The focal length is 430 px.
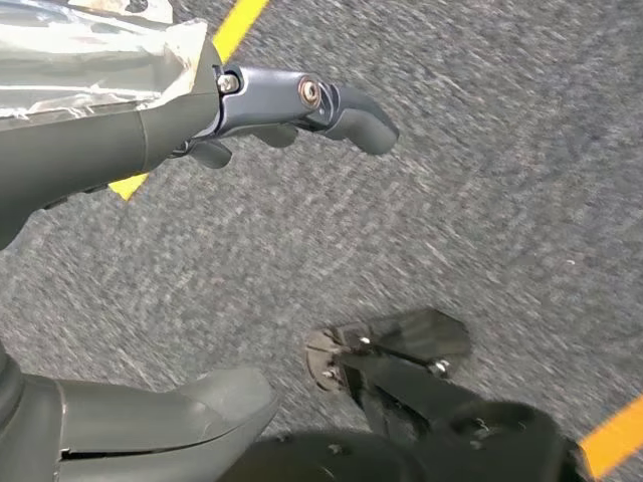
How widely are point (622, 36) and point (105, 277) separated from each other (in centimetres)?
31.1

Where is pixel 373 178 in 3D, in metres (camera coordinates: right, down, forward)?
(0.027, -0.033, 0.231)

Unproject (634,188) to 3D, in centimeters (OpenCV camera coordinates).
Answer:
(13.9, -2.3, 20.3)

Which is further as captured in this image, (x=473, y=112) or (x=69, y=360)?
(x=69, y=360)

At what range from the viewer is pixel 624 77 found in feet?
0.652

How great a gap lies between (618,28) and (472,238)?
0.108m

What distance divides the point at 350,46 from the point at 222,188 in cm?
10.5

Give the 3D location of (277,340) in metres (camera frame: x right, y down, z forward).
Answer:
(-0.026, 0.059, 0.256)

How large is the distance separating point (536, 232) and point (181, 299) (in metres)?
0.204

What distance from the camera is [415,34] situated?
217mm

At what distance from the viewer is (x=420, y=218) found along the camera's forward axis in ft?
0.746

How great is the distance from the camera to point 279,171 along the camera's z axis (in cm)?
24.3

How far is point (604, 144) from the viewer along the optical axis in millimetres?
203

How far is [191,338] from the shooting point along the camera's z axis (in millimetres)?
271

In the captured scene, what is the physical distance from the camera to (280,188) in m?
0.244

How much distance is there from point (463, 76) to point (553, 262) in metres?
0.099

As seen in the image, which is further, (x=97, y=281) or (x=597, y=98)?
(x=97, y=281)

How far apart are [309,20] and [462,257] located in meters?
0.147

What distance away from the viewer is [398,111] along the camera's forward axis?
0.734 feet

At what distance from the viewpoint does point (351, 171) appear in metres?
0.234
